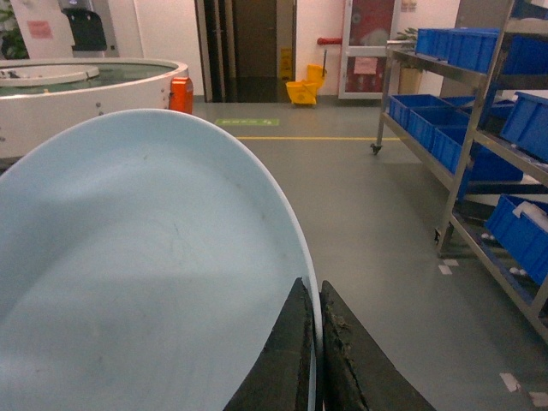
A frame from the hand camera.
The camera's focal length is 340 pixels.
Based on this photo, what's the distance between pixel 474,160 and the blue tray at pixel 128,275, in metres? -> The vector from pixel 474,160 to the blue tray at pixel 128,275 has a length of 1.875 m.
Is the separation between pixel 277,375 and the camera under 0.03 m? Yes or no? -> no
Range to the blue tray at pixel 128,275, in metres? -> Judging by eye, the blue tray at pixel 128,275 is 0.132 m from the camera.
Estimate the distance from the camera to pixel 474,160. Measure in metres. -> The scene depth at pixel 474,160 is 1.681 m.
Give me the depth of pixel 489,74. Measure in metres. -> From the viewpoint of this photo, pixel 489,74 is 1.381 m away.
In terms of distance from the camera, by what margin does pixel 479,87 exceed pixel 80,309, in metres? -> The difference in camera distance, pixel 479,87 minus pixel 80,309, is 1.358 m.
